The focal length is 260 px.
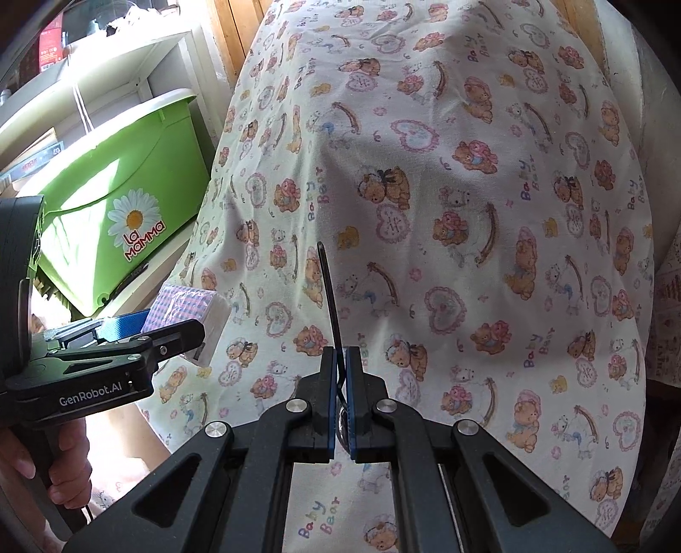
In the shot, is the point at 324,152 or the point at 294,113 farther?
the point at 294,113

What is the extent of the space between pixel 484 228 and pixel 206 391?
0.876 ft

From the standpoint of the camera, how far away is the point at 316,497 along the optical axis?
13.3 centimetres

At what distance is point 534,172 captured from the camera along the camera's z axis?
0.463 ft

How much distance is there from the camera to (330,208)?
0.182m

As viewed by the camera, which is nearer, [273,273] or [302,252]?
[302,252]

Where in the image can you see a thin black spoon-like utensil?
(330, 297)

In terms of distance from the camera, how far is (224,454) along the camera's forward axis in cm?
5.2

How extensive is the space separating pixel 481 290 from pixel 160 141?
0.540m

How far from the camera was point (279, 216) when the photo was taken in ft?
0.762

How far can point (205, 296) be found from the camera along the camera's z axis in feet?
0.546

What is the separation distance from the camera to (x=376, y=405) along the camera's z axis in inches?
2.94

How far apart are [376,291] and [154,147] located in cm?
46.8

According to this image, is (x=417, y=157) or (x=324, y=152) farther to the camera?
(x=324, y=152)

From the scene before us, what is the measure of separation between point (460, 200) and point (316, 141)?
0.109 meters

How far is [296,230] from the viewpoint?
0.725 ft

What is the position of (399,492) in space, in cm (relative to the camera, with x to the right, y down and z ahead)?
(1.3, 4.6, 4.4)

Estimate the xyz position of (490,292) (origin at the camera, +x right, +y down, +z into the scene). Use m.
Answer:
(0.104, 0.004, 0.159)
